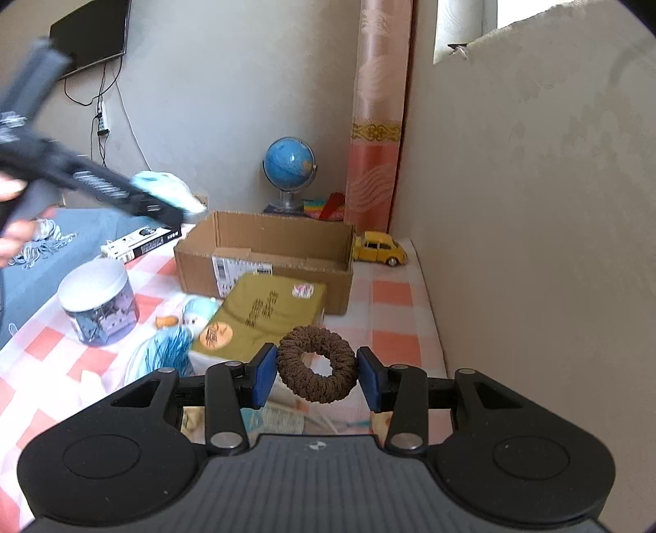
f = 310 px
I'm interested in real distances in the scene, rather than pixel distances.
dist the point at [114, 231] to the point at [215, 171]:
0.634 m
dist the point at [424, 329] to the point at [525, 367]:
0.193 m
dist the point at [332, 186] to the point at [440, 389]:
1.298 m
